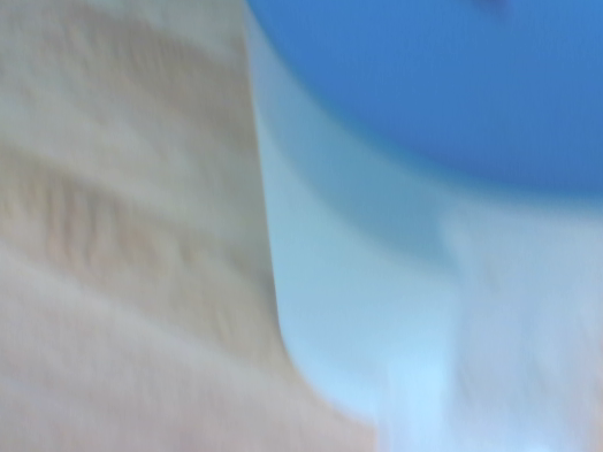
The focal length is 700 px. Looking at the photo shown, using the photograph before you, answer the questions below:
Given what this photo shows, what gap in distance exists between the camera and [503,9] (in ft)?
0.394

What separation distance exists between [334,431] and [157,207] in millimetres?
147

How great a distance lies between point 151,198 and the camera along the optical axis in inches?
14.60

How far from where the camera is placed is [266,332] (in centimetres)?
34.4

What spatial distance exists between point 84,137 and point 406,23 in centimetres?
29.7

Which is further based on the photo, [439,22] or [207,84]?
[207,84]

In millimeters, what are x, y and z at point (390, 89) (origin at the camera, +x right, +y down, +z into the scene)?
(15, -23, 116)

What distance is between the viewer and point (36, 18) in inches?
16.22

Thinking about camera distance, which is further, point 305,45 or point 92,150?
point 92,150

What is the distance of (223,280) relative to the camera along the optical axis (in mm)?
354

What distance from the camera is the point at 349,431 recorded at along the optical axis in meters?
0.327

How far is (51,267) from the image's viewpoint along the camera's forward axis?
354 mm

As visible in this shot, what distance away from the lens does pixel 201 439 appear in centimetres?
32.3

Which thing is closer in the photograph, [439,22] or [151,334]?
[439,22]

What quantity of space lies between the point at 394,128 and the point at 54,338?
273 millimetres

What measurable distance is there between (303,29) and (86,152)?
0.928ft

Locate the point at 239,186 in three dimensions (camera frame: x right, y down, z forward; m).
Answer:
(-0.033, -0.021, 0.375)

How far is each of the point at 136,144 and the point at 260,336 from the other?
0.128m

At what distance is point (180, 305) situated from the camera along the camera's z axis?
0.349 m

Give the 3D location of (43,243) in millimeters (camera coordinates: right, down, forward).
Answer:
(-132, 9, 359)

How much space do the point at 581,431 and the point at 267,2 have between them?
0.281m
